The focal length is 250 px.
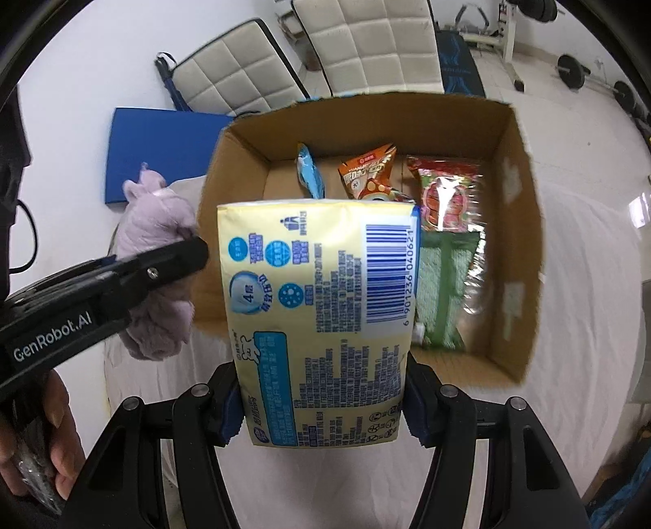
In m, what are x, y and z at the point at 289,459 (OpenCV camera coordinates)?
(-0.042, 0.228, 0.236)

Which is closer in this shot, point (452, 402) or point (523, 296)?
point (452, 402)

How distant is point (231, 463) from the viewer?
25.5cm

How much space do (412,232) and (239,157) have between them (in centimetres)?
28.4

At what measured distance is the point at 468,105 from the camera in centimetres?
16.4

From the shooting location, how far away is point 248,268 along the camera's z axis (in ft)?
0.238

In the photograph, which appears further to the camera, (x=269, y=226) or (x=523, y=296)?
(x=523, y=296)

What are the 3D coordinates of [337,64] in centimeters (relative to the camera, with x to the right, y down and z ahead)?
(4.2, -66.0, 59.9)

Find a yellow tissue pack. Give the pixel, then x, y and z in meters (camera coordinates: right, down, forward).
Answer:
[321,301], at (-0.001, 0.009, 0.075)

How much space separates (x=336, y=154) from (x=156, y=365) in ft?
1.437

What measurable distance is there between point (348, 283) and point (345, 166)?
9.04 inches

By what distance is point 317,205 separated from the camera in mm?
70

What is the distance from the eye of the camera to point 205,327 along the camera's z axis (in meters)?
0.244

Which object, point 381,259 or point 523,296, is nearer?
point 381,259

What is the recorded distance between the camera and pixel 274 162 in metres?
0.328

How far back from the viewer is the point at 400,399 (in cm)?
8.3

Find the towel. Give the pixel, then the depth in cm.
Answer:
(156, 240), 10.8 cm

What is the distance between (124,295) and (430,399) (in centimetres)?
10.6

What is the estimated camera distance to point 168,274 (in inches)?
3.53
